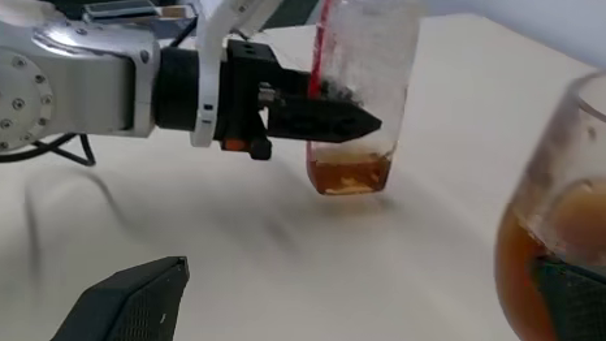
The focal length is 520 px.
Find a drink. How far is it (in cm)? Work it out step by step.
Location: (337, 172)
Edges: (308, 172), (389, 172)
Apparent span = 389 - 308 = 81 px
Real span ≈ 6.1 cm
Depth = focal length · real span / apparent span = 520 · 6.1 / 81 = 39.2 cm
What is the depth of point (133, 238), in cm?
32.9
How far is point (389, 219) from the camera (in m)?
0.37
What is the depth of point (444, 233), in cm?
36.0
